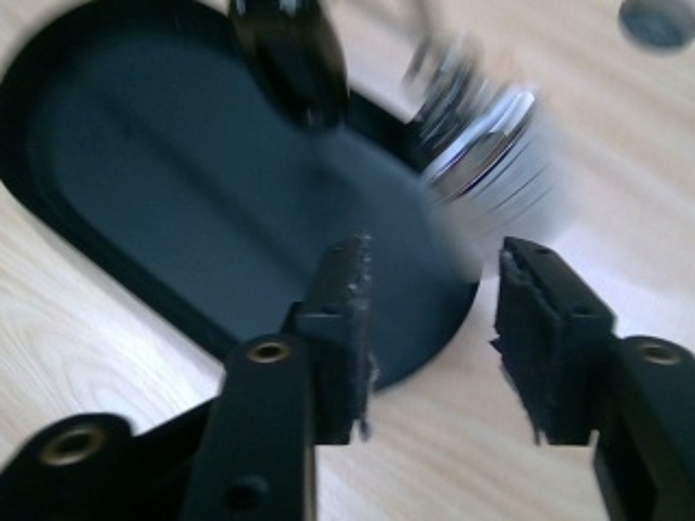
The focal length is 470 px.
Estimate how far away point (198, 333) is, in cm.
25.3
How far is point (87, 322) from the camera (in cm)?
25.9
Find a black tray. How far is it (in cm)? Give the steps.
Position in the image: (203, 198)
Edges: (37, 37), (443, 341)
Size in the image = sqrt((443 - 37)^2 + (341 - 37)^2) = 507 px
Actual size: about 29.2 cm
Depth = focal length * actual size / size in the image = 470 * 29.2 / 507 = 27.1 cm
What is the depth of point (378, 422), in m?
0.240
